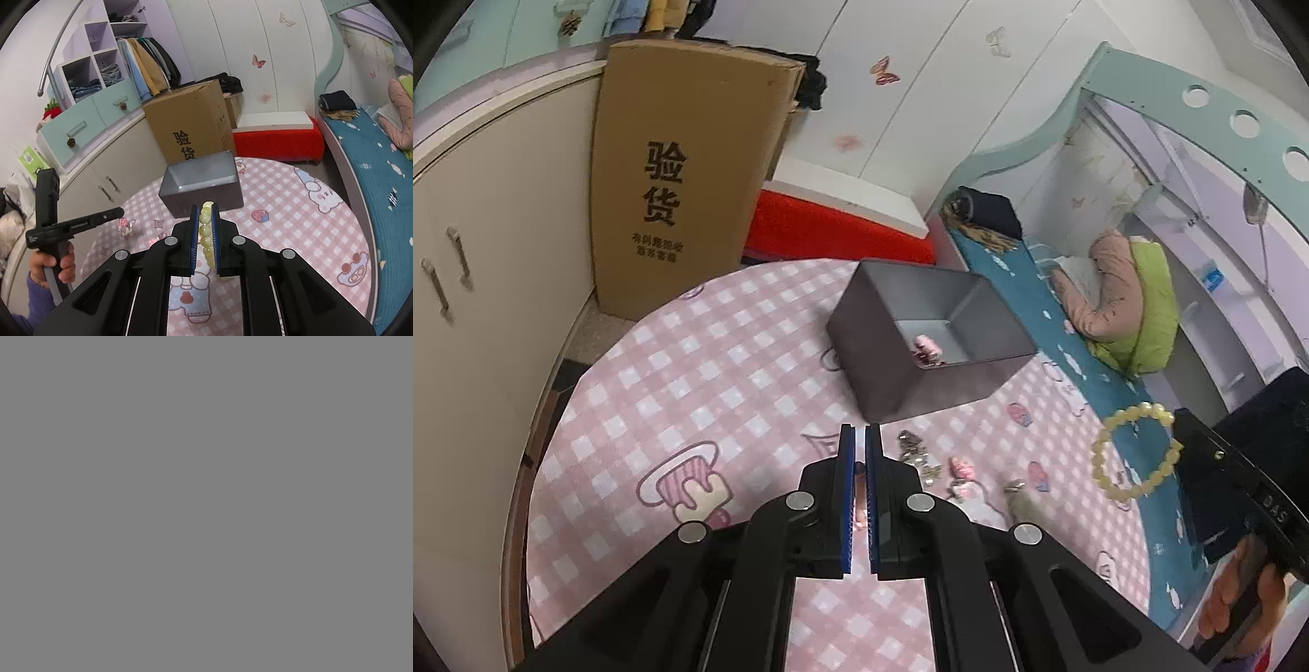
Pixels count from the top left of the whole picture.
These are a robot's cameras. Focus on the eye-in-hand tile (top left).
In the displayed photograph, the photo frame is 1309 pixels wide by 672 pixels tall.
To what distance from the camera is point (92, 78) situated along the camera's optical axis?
0.72 meters

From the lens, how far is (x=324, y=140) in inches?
41.32

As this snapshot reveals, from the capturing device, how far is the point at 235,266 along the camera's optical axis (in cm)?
6.5

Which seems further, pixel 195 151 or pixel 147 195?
pixel 195 151

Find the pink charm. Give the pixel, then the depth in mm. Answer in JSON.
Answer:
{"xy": [126, 225], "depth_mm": 330}

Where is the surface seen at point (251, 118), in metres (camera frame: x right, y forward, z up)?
(0.429, 1.337, 0.481)

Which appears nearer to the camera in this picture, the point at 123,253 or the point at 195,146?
the point at 123,253

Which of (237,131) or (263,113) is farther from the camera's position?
(263,113)

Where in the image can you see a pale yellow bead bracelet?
[205,228]

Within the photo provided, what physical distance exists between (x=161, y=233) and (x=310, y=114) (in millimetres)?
1577

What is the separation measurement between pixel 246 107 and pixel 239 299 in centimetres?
152.7

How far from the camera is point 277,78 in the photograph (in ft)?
3.68

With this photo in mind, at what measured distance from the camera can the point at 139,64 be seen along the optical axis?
0.89 m

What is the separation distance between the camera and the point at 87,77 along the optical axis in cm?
72.4

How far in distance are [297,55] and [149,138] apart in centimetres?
138.7

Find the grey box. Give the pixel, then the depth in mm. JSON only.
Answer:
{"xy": [201, 179], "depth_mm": 363}

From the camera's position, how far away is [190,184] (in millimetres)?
376

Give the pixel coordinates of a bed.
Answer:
(374, 165)

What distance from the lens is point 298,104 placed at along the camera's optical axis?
1194 millimetres

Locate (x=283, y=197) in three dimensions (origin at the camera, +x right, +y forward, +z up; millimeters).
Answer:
(149, 267, -48)

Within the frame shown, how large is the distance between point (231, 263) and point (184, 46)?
1638 millimetres
